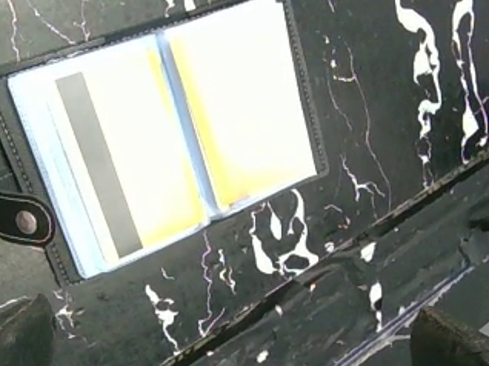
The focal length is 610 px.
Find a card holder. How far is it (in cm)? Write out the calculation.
Pixel: (143, 134)
Opposite edges: (116, 35), (177, 238)
Size in pixels = √((177 − 116)² + (238 − 35)²) = 212 px
Physical size ≈ 9.8 cm
Distance from the camera = focal length × physical size / size in pixels = 610 × 9.8 / 212 = 28.2 cm
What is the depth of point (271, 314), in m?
0.355
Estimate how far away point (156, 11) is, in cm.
28.0
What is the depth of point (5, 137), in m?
0.256
